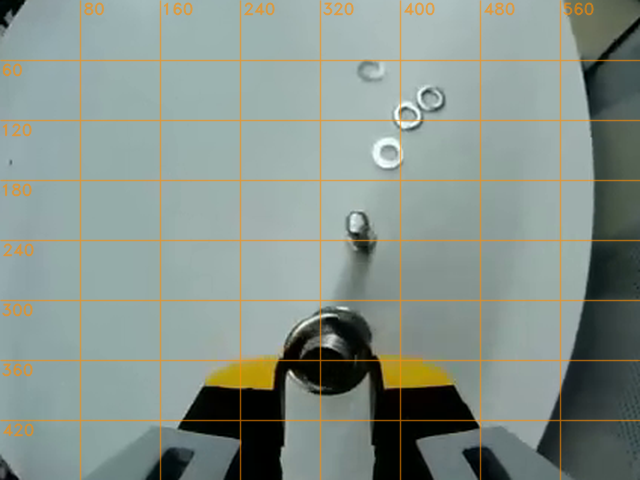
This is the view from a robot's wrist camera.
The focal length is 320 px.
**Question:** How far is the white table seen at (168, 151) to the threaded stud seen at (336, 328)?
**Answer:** Approximately 7.0 inches

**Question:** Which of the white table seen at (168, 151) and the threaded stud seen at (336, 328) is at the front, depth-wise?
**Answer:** The threaded stud

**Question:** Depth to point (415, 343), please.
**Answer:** Approximately 6.8 inches

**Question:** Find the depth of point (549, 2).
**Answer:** Approximately 7.1 inches

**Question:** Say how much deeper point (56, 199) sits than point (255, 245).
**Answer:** Approximately 1.5 inches

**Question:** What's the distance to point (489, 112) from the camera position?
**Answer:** Approximately 7.1 inches

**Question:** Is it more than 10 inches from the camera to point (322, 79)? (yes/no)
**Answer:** No

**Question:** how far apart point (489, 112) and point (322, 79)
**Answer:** Approximately 4.7 inches

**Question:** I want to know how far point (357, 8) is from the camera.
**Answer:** Approximately 8.1 inches

